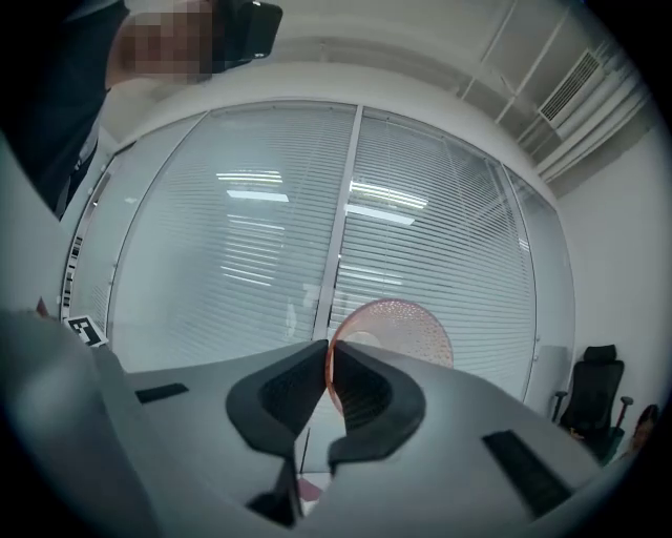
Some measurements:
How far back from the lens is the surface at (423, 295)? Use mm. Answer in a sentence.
Relative to the camera, the surface at (423, 295) sits at a depth of 485mm.
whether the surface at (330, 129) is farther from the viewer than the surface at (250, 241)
Yes
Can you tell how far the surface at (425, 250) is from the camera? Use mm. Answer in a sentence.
The surface at (425, 250) is at a depth of 524mm.
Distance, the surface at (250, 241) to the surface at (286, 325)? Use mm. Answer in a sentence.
Measured in 3D, the distance from the surface at (250, 241) to the surface at (286, 325) is 304mm.
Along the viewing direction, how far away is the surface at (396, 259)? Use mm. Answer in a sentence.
The distance between the lens and the surface at (396, 259) is 512mm.
